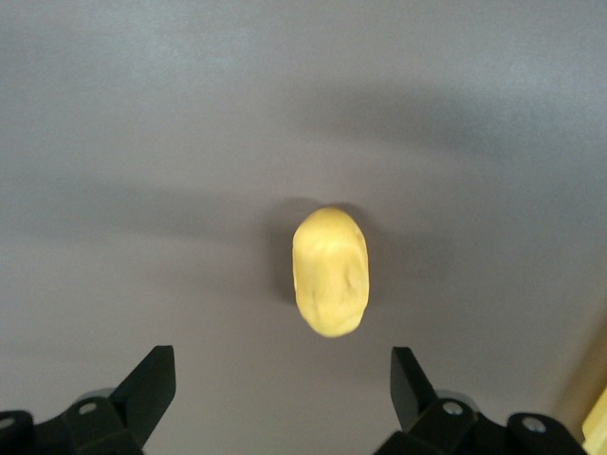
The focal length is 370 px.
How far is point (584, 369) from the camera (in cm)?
31.0
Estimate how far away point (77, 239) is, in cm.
27.1
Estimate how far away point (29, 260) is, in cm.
27.9
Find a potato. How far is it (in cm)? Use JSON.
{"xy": [329, 245], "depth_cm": 20.8}
